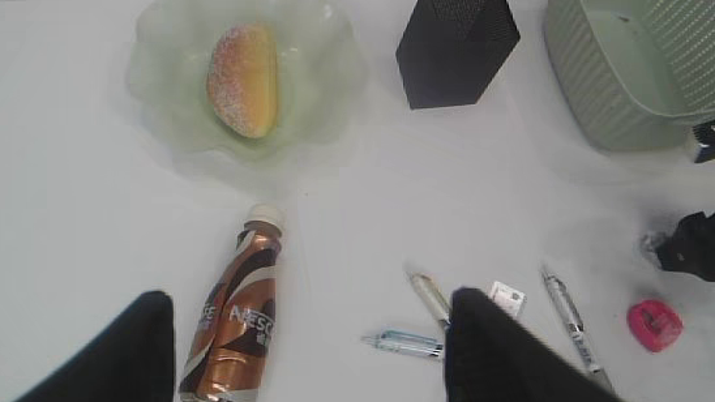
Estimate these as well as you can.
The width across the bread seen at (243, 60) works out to 6 centimeters.
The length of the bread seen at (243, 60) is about 10 centimeters.
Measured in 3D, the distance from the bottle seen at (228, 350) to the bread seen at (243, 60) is 25 centimeters.
